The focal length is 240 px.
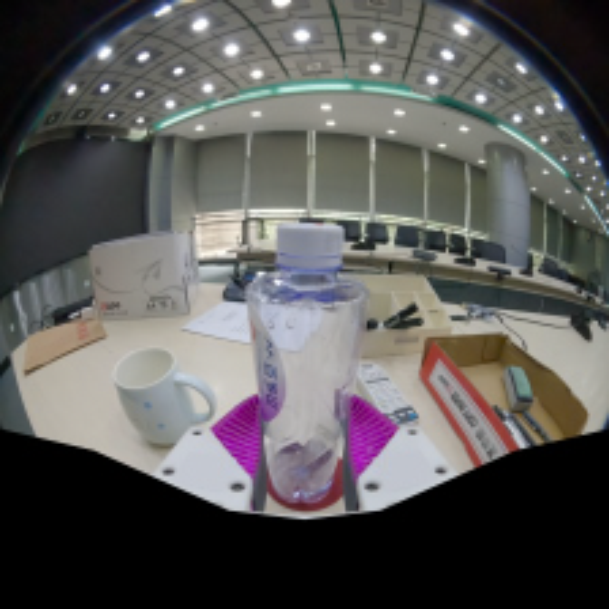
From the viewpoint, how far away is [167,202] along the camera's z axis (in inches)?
151.43

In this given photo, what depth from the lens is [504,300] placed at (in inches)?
62.62

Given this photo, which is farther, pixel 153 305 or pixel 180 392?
pixel 153 305

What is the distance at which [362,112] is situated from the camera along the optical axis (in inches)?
116.52

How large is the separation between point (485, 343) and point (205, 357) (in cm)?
54.1

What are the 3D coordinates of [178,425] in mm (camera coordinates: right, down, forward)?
(-140, 134, 206)

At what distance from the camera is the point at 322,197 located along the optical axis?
15.680 feet

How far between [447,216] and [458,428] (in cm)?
597.0

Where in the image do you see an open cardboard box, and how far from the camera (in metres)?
(490,381), 0.318 metres

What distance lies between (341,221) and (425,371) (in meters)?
4.688

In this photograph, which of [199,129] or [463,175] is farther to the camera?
[463,175]

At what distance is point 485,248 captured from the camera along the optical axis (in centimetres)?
261.9

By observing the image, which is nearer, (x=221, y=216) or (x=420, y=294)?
(x=420, y=294)

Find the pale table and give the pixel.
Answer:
[82, 381]

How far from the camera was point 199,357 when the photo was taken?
0.406 metres

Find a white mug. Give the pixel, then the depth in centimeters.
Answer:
(159, 401), 18.7 centimeters

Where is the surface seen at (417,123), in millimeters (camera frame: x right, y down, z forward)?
(1979, -3191, 2905)

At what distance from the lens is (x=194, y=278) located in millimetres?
692

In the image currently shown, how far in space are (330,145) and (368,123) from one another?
1.126 metres

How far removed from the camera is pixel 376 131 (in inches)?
148.94
